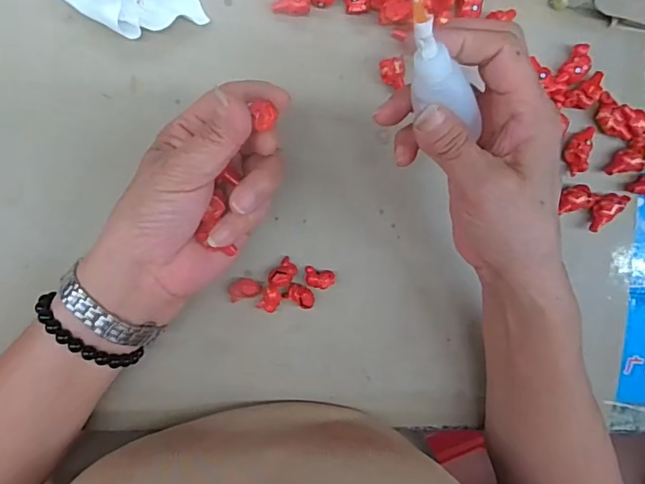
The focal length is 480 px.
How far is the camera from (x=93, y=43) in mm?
300

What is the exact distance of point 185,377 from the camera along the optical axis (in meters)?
0.332

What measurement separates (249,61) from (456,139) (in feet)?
0.518

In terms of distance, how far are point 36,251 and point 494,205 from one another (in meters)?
0.273

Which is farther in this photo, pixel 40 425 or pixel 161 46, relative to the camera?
pixel 161 46

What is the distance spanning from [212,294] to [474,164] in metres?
0.191

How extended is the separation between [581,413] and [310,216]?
0.216 meters

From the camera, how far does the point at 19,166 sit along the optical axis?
29.8 centimetres

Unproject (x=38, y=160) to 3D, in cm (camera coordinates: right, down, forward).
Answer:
(-18.2, -5.3, 30.0)

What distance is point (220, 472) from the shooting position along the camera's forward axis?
0.275 m

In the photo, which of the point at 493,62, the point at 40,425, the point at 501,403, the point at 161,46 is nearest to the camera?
the point at 493,62

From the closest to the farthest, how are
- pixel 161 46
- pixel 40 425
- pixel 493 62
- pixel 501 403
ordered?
1. pixel 493 62
2. pixel 40 425
3. pixel 161 46
4. pixel 501 403

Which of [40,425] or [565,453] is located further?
[565,453]

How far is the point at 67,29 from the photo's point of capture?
0.297 meters

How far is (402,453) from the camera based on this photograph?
1.039 ft

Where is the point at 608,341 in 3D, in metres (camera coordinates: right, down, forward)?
(0.225, 0.079, 0.394)

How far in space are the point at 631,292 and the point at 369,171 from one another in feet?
0.779

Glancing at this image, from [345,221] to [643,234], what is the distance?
24.2cm

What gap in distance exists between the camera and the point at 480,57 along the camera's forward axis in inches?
9.32

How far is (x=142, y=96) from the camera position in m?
0.309

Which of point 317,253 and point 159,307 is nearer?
point 159,307

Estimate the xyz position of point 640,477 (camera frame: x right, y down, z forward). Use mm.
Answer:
(837, 622, 1320)

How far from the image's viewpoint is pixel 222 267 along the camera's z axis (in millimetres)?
280
